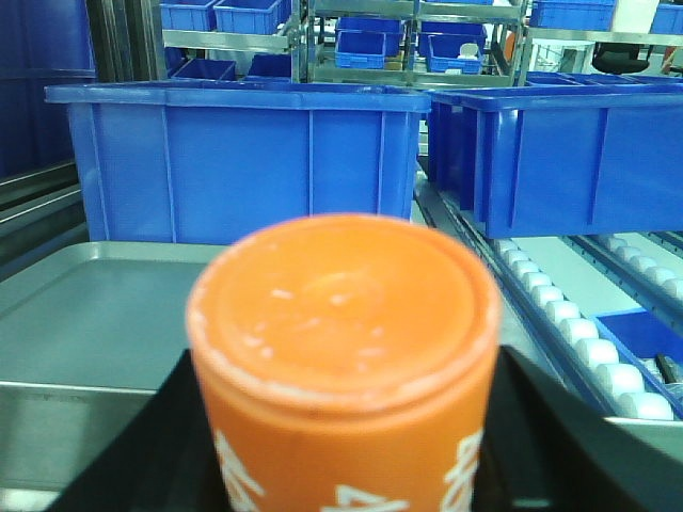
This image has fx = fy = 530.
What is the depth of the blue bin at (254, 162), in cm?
50.8
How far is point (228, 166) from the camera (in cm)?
50.7
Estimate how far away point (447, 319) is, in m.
0.074
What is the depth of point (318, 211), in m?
0.518
